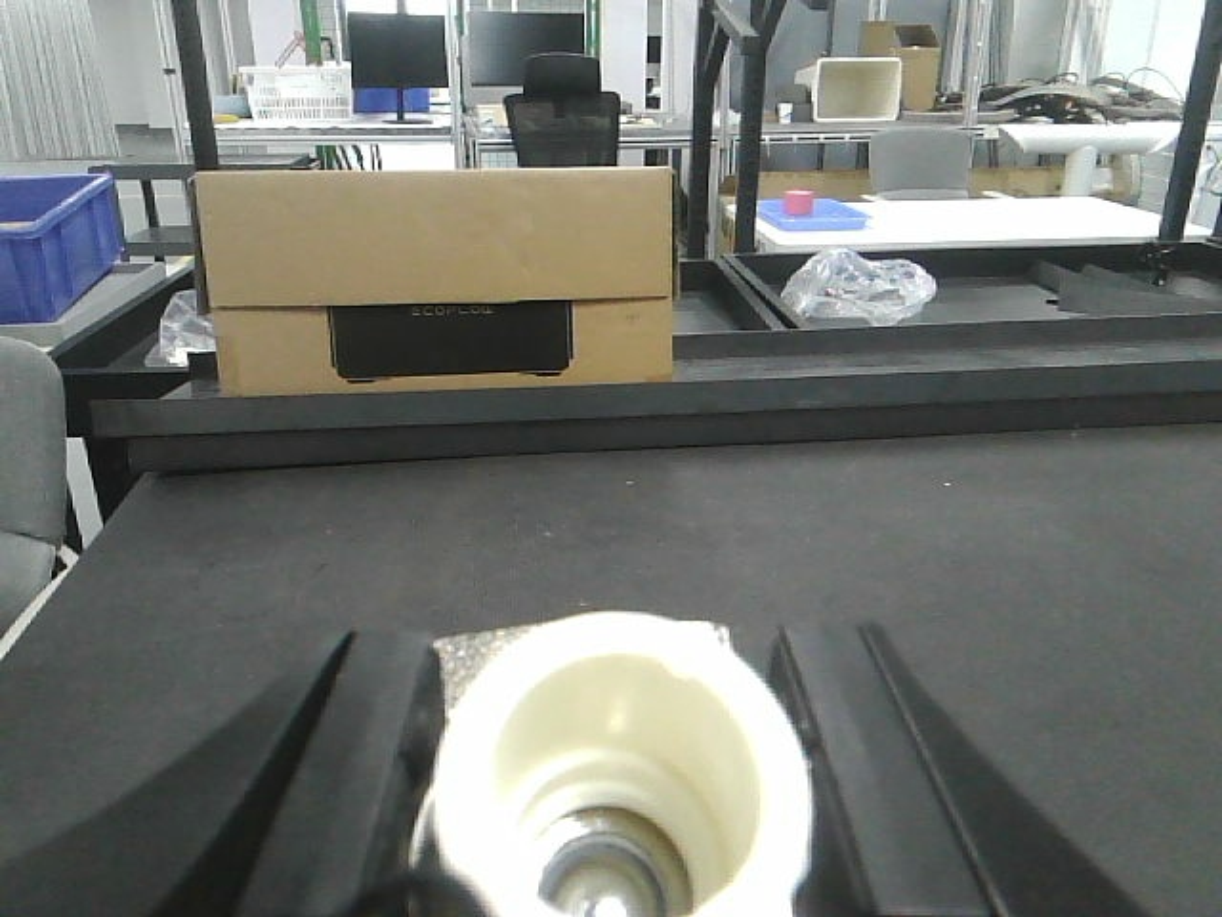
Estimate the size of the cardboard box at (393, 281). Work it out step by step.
Actual size ≈ 45.3 cm
Edge pixels: (207, 284), (673, 278)
Apparent size = √((673 - 207)² + (284 - 278)²) = 466 px
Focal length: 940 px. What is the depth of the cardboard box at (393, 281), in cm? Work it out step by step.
Depth = focal length × actual size / apparent size = 940 × 45.3 / 466 = 91.4 cm
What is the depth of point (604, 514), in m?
0.88
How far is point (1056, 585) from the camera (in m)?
0.77
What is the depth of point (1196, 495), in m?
0.91
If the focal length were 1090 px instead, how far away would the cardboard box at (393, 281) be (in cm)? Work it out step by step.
Depth = focal length × actual size / apparent size = 1090 × 45.3 / 466 = 106.0 cm
